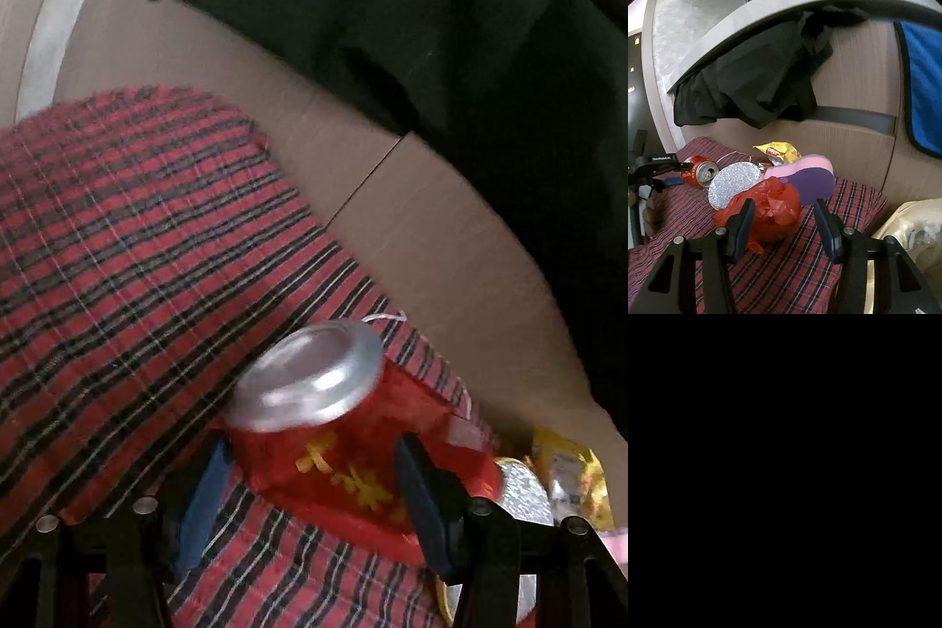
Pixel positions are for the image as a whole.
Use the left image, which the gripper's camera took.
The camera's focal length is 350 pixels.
which of pixel (255, 306) and the red plaid cloth @ (44, 280) does the camera see from farther away

pixel (255, 306)

So how far is the red plaid cloth @ (44, 280) from pixel (460, 342)? Report lengths in cm.

24.4

distance camera pixel (361, 261)
Report lengths in cm.

24.4

need distance pixel (491, 166) to pixel (255, 306)
Report lengths in cm.

15.2

Does pixel (134, 207) or pixel (460, 342) sit farther from the camera?

pixel (460, 342)

How far apart, point to point, are pixel (134, 207) and pixel (18, 406)? Report lengths in cm.

10.7

From where the camera stands, is pixel (265, 48) or pixel (18, 406) closer?

pixel (18, 406)

Tell me the distance between pixel (265, 48) and pixel (361, 261). Report lengths in cm.

16.4

